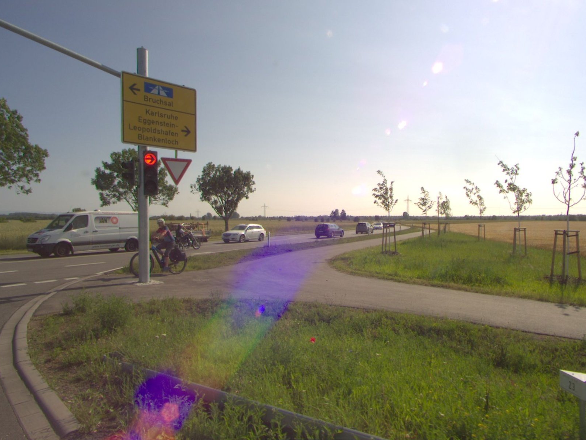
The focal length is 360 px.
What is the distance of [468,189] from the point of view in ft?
120

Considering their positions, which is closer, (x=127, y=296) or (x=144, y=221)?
(x=127, y=296)

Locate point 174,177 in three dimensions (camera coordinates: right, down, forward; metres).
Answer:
(-3.32, -1.13, 10.27)

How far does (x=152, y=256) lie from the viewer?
11.1 meters

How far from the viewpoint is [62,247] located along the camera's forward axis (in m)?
18.4

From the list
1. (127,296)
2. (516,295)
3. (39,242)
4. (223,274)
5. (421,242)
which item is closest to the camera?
(127,296)

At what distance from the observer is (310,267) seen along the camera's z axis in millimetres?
14771

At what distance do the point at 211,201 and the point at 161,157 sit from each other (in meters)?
41.4

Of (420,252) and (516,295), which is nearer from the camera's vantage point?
(516,295)

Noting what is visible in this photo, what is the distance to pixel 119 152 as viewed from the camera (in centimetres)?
3951

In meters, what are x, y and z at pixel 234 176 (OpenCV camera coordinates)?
(-7.77, -5.64, 48.72)

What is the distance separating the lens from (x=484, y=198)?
3609cm

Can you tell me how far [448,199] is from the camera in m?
55.4

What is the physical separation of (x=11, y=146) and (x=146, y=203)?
45.2ft

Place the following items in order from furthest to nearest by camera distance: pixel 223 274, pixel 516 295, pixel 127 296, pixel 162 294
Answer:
1. pixel 223 274
2. pixel 516 295
3. pixel 162 294
4. pixel 127 296

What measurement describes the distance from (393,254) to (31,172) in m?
27.7

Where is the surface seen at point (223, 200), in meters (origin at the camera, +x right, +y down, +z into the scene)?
(-9.79, -2.64, 51.41)

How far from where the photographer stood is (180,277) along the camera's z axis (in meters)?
11.0

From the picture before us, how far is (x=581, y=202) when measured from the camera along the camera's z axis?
40.0ft

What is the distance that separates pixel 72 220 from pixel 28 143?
1535 centimetres

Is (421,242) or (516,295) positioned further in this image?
(421,242)

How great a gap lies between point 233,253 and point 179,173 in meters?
9.22

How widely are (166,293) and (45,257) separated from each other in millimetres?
12978
